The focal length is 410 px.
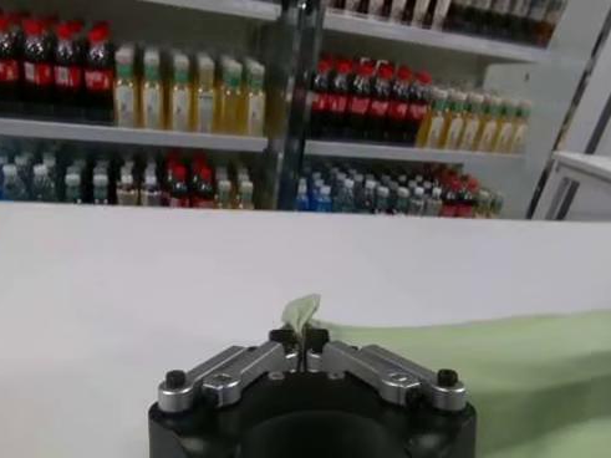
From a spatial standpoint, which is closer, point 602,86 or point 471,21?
point 471,21

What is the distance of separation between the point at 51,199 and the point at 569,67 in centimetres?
168.8

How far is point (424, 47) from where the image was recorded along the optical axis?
1623mm

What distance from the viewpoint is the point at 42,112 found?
3.364 ft

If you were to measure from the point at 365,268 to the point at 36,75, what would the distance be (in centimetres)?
100.5

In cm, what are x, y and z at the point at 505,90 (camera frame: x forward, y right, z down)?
(167.9, 78.3, -54.3)

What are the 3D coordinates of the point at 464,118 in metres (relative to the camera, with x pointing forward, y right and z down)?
(1.443, 0.538, -0.373)

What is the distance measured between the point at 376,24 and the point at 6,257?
1.151 m

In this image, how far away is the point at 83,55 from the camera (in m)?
1.015

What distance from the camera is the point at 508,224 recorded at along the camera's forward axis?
2.205 feet

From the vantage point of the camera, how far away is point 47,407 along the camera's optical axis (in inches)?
9.41

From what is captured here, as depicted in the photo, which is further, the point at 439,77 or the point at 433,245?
the point at 439,77

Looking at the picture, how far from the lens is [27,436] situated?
0.723ft

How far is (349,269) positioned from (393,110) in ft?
3.346

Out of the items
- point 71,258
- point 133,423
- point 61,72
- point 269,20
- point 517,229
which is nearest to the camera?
point 133,423

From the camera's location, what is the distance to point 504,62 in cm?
168.8

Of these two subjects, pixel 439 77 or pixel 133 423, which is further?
pixel 439 77

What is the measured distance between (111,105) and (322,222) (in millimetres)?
833

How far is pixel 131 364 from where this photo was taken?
28.1 cm

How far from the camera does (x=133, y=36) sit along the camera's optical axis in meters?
1.271

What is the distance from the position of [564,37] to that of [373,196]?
0.819 meters

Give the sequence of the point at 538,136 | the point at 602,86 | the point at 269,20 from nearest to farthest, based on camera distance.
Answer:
the point at 269,20, the point at 538,136, the point at 602,86

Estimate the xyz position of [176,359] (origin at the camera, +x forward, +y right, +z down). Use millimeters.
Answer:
(293, -95, 96)
